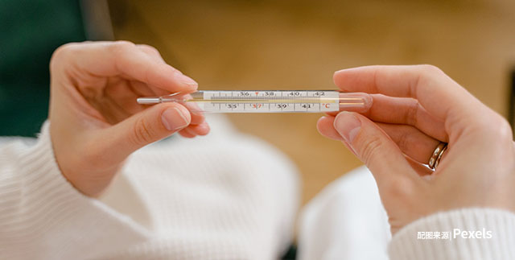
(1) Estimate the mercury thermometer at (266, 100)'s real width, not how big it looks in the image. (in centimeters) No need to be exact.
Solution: The mercury thermometer at (266, 100): about 1 centimeter.
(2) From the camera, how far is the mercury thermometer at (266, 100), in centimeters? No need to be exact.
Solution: Looks like 24 centimeters.
